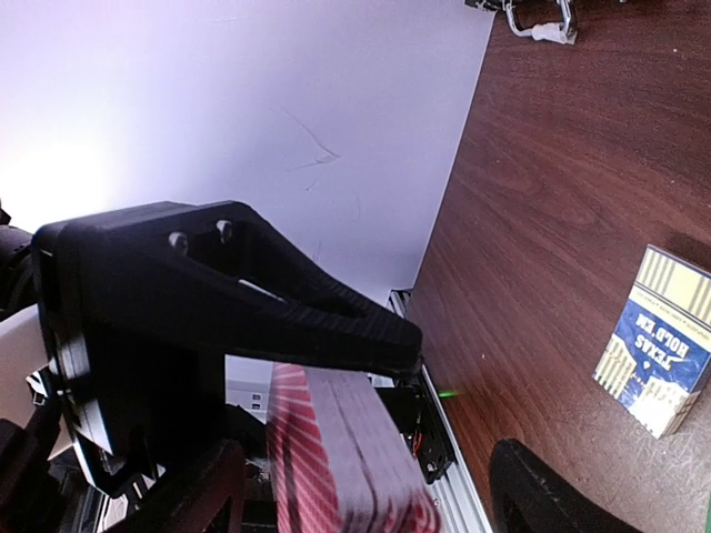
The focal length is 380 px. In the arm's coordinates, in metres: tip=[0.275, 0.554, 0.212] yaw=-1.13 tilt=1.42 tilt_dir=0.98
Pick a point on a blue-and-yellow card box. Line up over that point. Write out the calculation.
Blue-and-yellow card box: at (652, 366)
Going straight down, the gripper lands at: (366, 465)
Error right in the image ≈ -0.012 m, after correcting for the viewing angle (in raw pixels, the point is right of the landing spot)
Error up in the image ≈ 0.035 m
Image right, in the arm's axes = (cos(yaw), sin(yaw)) = (cos(-1.13), sin(-1.13)) = (0.427, -0.904)
Image up, in the arm's axes = (-sin(yaw), cos(yaw)) = (0.904, 0.427)
Move = error right × image right + error up × image up = -0.012 × (0.427, -0.904) + 0.035 × (0.904, 0.427) = (0.027, 0.026) m
Goal = tip + move = (0.275, 0.554) + (0.027, 0.026) = (0.302, 0.580) m
Length of the move = √(0.027² + 0.026²) = 0.037 m
Lined up to begin with (within 0.02 m)? 0.037 ≥ 0.02, so no
